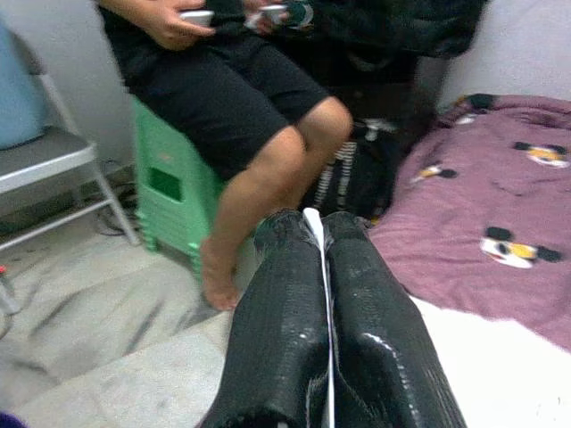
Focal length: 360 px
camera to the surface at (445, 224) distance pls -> 27.4 in.
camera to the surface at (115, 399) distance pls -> 33.1 in.
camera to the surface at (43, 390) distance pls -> 33.7 in.
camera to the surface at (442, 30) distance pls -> 35.4 in.
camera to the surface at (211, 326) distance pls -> 38.8 in.
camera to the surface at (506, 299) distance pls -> 21.4 in.
